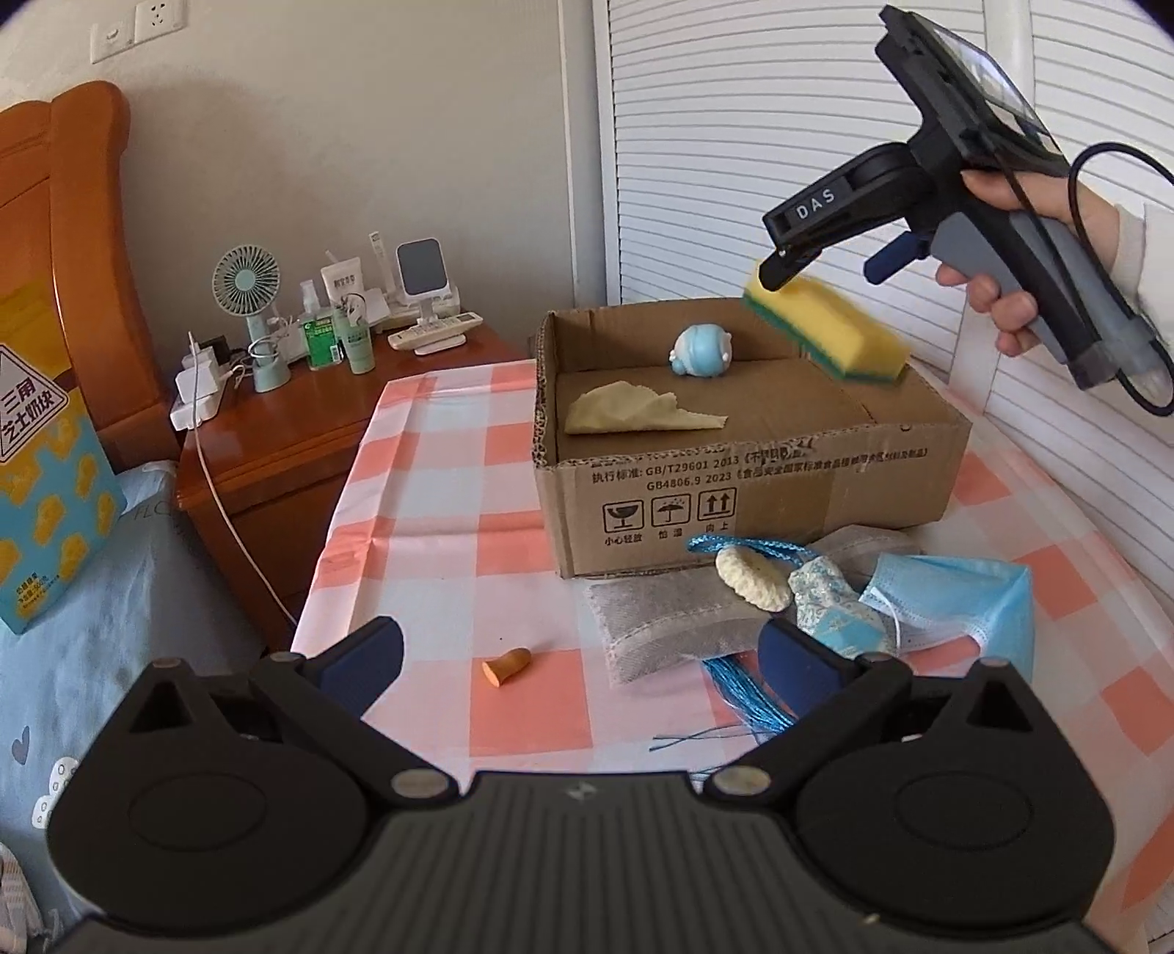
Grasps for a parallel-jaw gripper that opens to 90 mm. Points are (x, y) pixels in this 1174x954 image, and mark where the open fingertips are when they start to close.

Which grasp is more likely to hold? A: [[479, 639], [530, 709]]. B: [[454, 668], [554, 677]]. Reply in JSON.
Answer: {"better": "A", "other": "slips"}

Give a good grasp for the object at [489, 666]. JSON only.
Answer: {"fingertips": [[469, 636], [544, 707]]}

